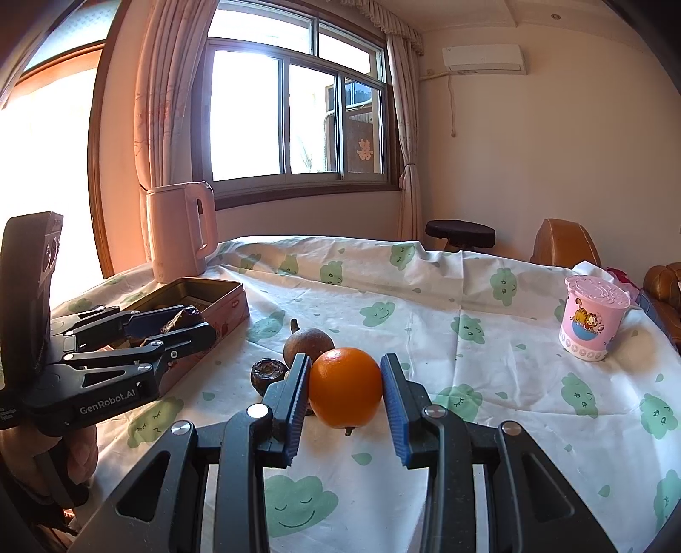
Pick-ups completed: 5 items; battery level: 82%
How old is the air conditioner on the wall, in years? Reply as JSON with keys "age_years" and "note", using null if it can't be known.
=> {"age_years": null, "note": "The photo can't show how old the air conditioner is."}
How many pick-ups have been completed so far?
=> 5 items
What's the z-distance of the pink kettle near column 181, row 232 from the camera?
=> Roughly 0.471 m
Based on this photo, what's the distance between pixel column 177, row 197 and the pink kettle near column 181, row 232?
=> Roughly 0.077 m
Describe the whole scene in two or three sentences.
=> A gripper reaches over a table covered with a white cloth patterned with green smiling shapes, with a round orange item between its jaws. Nearby are dark round items, an open box, a pink pitcher-like kettle and a pink patterned container, while a second gripper is held by a hand on the left. Behind the table are a bright window with curtains, brown leather-look seats and a wall-mounted air conditioner.
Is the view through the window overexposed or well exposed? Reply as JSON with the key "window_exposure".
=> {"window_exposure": "overexposed"}
